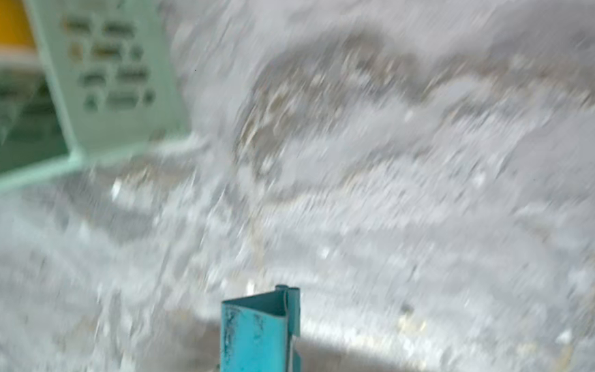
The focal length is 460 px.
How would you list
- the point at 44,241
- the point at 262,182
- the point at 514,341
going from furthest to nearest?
the point at 44,241 > the point at 262,182 > the point at 514,341

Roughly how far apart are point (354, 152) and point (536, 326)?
0.416ft

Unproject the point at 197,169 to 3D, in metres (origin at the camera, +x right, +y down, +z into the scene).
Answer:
(-0.065, -0.009, 0.294)

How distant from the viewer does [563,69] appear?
0.210 metres

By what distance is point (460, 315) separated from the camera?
250 millimetres

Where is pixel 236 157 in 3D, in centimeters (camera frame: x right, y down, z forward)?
(-3.8, -1.6, 28.1)

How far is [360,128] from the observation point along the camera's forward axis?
0.250 metres

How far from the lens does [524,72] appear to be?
0.708ft

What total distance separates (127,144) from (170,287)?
0.121 m

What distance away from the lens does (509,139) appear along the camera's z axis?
22.4 cm

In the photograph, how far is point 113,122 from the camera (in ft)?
0.770

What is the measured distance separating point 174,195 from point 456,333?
19.1 centimetres

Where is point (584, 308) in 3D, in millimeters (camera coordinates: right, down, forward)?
(142, 57, 227)

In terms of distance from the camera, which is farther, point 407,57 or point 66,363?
point 66,363

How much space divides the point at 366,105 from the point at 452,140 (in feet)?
0.156

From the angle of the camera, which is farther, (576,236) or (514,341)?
(514,341)

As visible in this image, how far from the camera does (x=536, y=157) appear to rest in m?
0.221

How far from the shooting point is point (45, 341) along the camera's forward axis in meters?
0.390

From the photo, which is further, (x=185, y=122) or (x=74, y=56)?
(x=185, y=122)

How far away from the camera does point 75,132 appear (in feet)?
0.694

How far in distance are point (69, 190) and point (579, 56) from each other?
330 millimetres

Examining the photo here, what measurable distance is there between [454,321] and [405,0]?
0.161 m

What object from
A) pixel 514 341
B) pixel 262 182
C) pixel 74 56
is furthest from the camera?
pixel 262 182
